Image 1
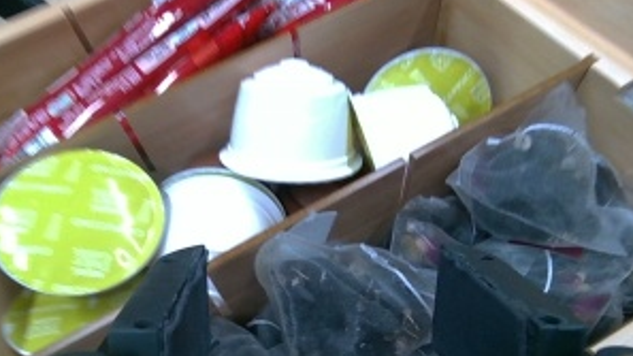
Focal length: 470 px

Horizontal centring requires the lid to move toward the right.
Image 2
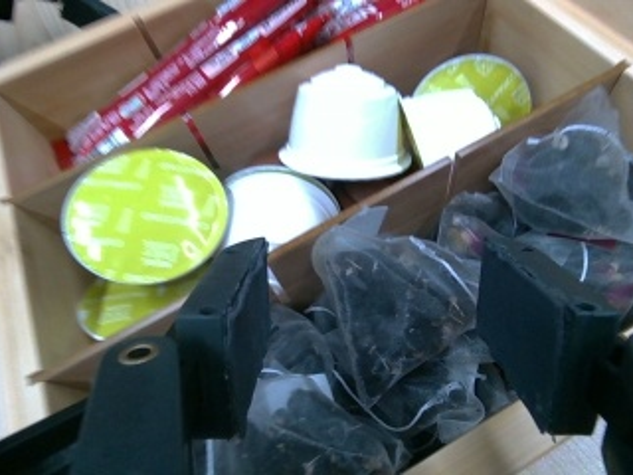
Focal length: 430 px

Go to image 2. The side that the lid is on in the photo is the left.
